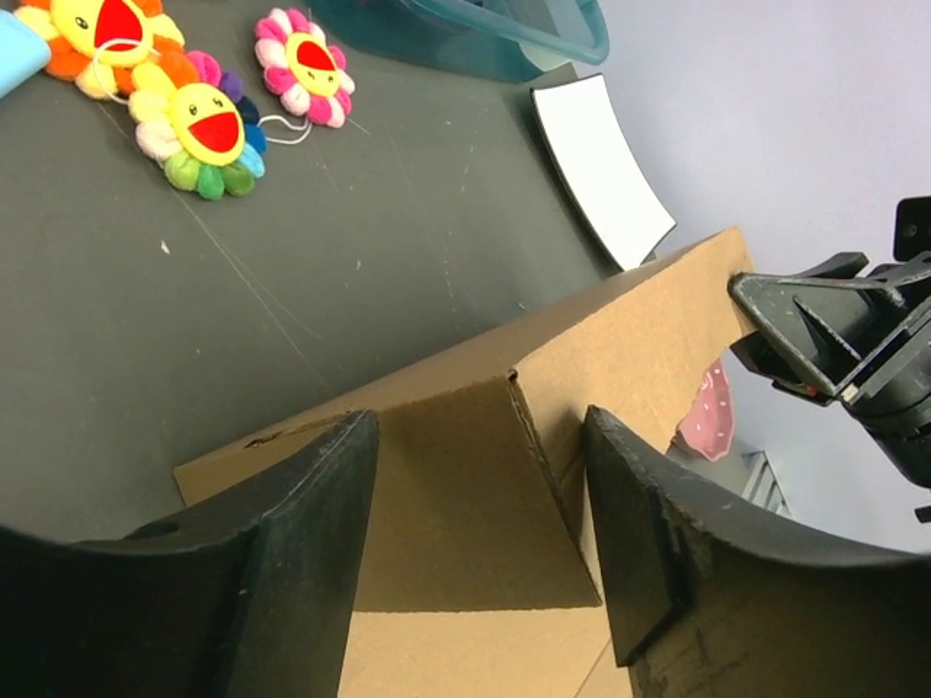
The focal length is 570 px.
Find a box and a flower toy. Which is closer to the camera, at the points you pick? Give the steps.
Box: pixel (480, 602), depth ≈ 14.9 cm
Flower toy: pixel (198, 130), depth ≈ 27.4 cm
Depths: 14.9 < 27.4
Answer: box
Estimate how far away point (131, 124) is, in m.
0.27
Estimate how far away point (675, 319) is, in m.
0.22
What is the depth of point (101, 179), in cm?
25.3
